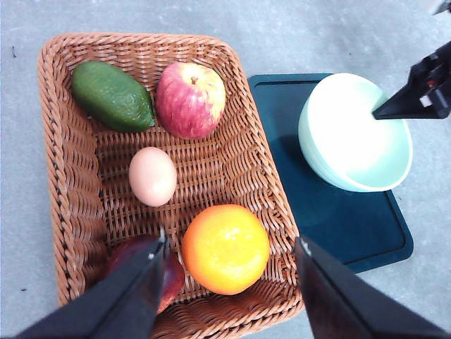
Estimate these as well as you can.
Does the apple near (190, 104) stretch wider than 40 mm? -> yep
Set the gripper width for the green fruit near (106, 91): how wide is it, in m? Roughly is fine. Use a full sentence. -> The physical width of the green fruit near (106, 91) comes out to 0.05 m.
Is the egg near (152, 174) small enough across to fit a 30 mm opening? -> nope
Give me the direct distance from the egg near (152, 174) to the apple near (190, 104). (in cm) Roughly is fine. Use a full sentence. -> The estimated distance from the apple near (190, 104) to the egg near (152, 174) is 7 cm.
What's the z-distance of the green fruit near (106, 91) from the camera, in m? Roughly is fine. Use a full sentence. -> The estimated depth of the green fruit near (106, 91) from the camera is 0.29 m.
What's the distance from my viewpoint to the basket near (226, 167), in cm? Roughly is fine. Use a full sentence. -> The basket near (226, 167) sits 36 cm from the camera.
